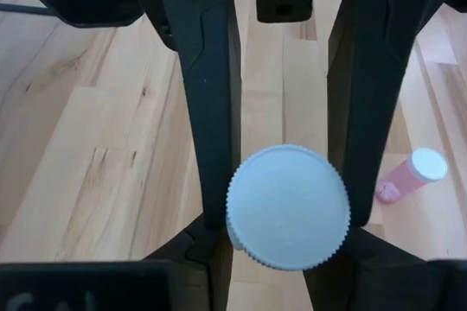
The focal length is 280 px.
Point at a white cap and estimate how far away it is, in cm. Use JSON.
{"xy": [288, 212], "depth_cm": 5.8}
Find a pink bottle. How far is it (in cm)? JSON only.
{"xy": [422, 169], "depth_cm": 20.3}
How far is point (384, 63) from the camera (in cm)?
6.2
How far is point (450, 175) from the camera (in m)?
0.272
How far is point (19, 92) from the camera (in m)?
0.284
